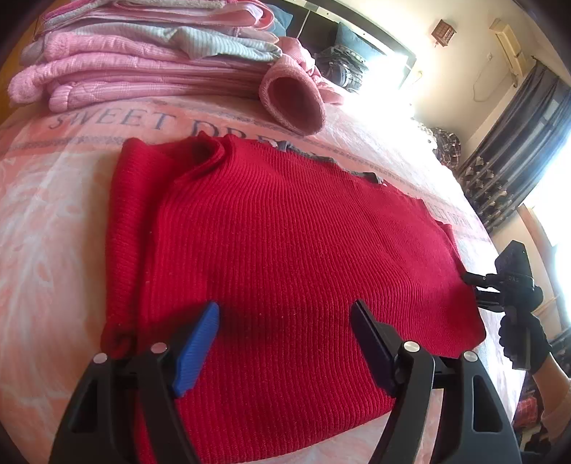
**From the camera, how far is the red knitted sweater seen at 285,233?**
Approximately 16.1 centimetres.

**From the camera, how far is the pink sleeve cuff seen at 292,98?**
Approximately 27.8 centimetres.

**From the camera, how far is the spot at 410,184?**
Approximately 41.9 centimetres.

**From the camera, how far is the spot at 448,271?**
Approximately 23.9 centimetres.

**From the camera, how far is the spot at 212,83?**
Approximately 27.6 centimetres.

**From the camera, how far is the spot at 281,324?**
Approximately 11.8 centimetres.

